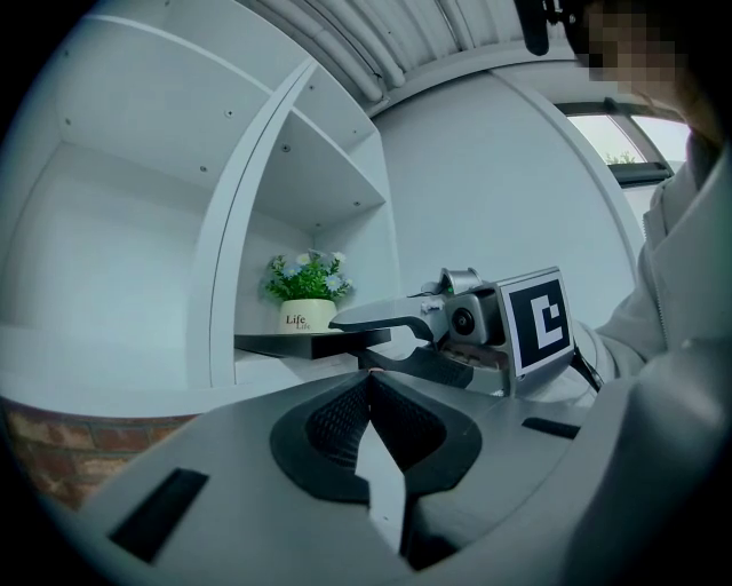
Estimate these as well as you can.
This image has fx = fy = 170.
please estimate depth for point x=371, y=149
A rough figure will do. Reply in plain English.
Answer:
Looking through the camera, point x=371, y=149 is about 18 inches away.
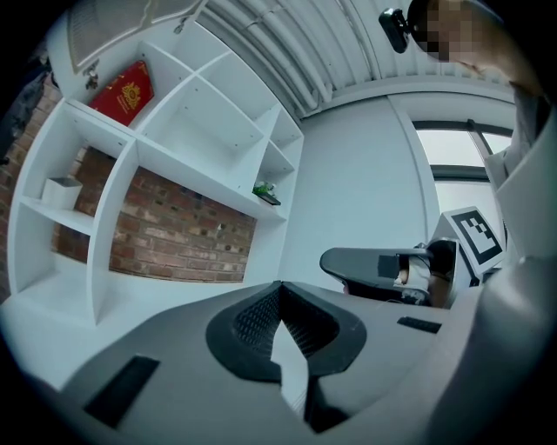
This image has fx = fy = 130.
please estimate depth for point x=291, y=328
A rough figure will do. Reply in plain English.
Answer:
Looking through the camera, point x=291, y=328 is about 4 inches away.
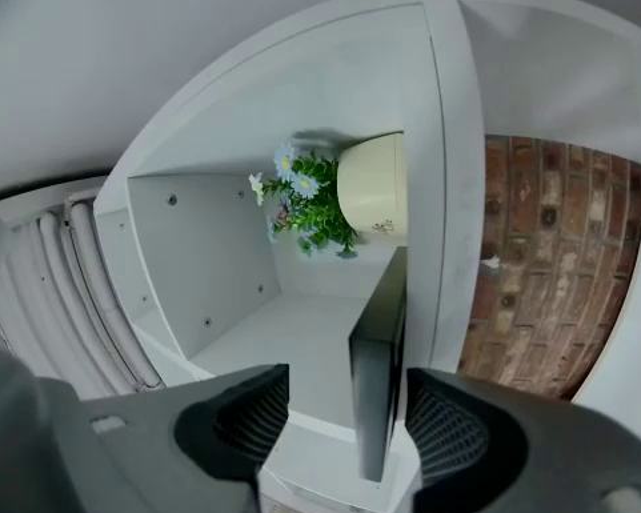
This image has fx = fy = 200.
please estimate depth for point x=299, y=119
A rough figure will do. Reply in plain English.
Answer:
Looking through the camera, point x=299, y=119 is about 6 inches away.
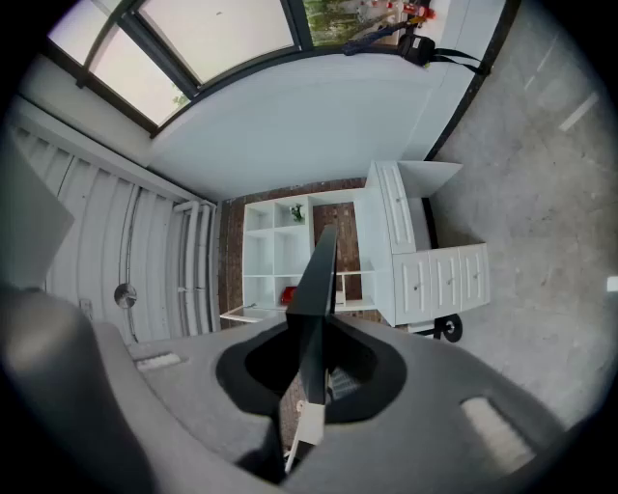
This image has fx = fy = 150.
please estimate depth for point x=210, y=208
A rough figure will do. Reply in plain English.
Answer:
Looking through the camera, point x=210, y=208 is about 67 inches away.
